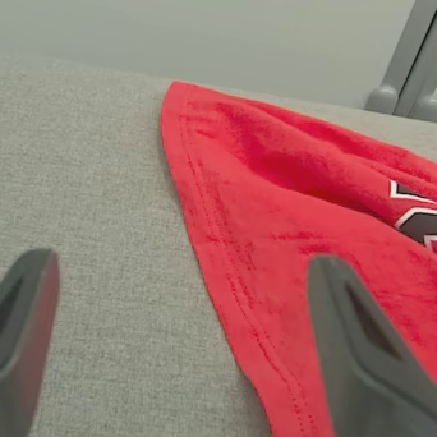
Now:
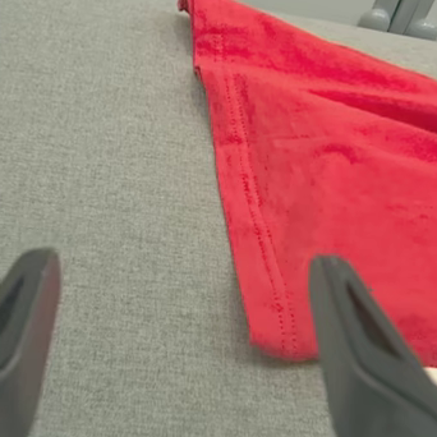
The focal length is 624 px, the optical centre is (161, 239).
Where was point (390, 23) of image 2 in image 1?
[396, 107]
